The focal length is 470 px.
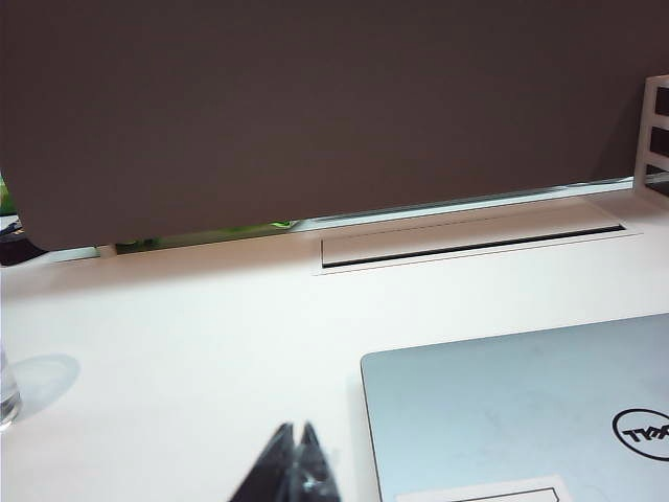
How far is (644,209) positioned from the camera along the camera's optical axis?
62.2 centimetres

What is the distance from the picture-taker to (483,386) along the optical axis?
32.8 centimetres

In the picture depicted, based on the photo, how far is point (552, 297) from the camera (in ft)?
1.51

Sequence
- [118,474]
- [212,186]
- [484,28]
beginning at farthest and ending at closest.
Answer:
[212,186]
[484,28]
[118,474]

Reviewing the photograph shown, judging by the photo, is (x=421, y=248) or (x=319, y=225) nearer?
(x=421, y=248)

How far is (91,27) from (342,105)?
314 millimetres

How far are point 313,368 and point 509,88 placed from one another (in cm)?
45.1

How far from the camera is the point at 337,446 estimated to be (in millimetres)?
322

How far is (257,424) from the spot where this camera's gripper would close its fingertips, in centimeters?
27.5

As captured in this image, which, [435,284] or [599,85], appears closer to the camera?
[435,284]

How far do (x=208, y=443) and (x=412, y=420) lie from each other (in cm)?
14.6

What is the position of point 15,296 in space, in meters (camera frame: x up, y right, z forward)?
(-0.057, -0.419, 0.609)

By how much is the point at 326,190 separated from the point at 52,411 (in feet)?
1.37

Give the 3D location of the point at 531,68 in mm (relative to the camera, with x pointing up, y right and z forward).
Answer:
(235, 240, 610)

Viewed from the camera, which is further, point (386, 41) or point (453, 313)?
point (386, 41)

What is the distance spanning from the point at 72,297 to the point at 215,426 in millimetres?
344

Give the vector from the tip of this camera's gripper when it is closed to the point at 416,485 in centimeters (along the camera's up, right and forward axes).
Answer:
(-9.0, 4.9, 16.7)

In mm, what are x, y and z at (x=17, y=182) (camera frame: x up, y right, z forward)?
(96, -447, 653)

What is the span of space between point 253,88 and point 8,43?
0.30m

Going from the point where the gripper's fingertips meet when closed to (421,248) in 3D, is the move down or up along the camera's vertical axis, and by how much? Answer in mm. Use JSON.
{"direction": "up", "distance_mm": 43}

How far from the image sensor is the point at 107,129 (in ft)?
2.05

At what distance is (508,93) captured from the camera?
62.3cm

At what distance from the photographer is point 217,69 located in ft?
1.96

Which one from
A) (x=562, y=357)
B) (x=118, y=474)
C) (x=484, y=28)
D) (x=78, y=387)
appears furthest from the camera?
(x=484, y=28)

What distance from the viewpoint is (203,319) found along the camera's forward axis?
49.9 cm

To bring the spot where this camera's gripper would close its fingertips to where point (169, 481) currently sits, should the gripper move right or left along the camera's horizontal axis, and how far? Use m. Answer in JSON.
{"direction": "left", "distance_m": 0.104}

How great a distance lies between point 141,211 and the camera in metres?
0.68
